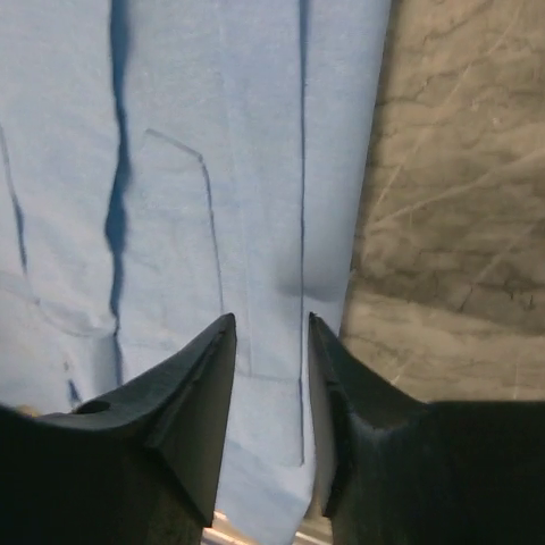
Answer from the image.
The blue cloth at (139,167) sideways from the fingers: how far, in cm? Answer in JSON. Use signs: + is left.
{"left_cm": 5.0}
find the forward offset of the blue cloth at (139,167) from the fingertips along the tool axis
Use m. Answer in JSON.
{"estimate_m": 0.053}
